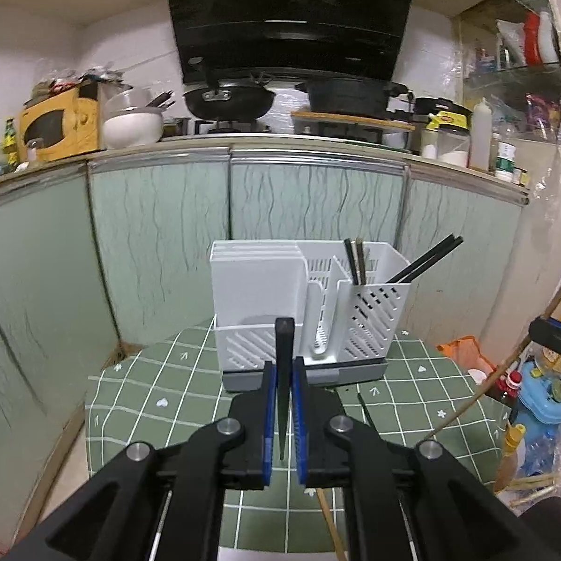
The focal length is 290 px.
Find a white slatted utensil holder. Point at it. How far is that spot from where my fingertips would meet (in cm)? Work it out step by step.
Where the fingertips would meet: pixel (280, 375), depth ≈ 13.1 cm
White slatted utensil holder: pixel (346, 322), depth ≈ 34.8 cm
Forward = object depth - fingertip depth = 34.8 - 13.1 = 21.7 cm
Right of the fingertips ≈ 8.1 cm
Down from the fingertips ≈ -0.8 cm
Total distance = √(forward² + right² + down²) = √(21.7² + 8.1² + (-0.8)²) = 23.2 cm
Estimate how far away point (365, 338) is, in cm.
36.8
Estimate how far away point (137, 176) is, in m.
0.670
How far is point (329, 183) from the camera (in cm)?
67.1
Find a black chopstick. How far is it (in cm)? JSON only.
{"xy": [448, 239], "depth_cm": 28.0}
